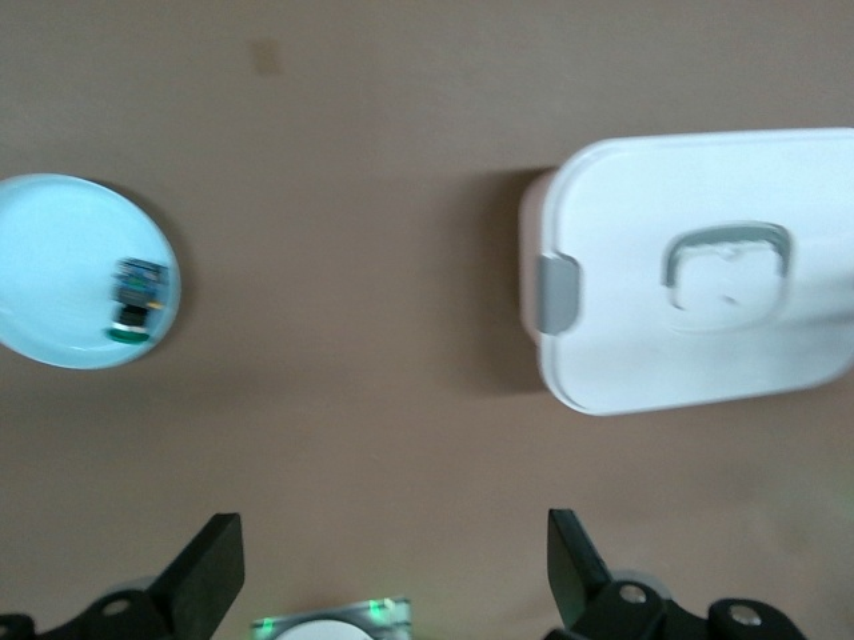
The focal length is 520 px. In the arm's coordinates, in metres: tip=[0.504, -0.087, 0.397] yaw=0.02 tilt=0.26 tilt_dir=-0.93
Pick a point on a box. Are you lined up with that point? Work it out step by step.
Box: at (695, 275)
Where the gripper would land: (361, 273)
Error right in the picture ~ 0.287 m
Error up in the picture ~ 0.013 m
Picture right, in the arm's axes = (cos(yaw), sin(yaw)) = (cos(0.02), sin(0.02)) = (1.000, 0.020)
Picture up, in the arm's axes = (-sin(yaw), cos(yaw)) = (-0.020, 1.000)
Move = error right * picture right + error up * picture up = 0.287 * (1.000, 0.020) + 0.013 * (-0.020, 1.000) = (0.287, 0.019) m
New position = tip + move = (0.504, -0.087) + (0.287, 0.019) = (0.791, -0.068) m
Distance to move = sqrt(0.287**2 + 0.019**2) = 0.288 m
Lined up (within 0.02 m)? 0.288 >= 0.02, so no
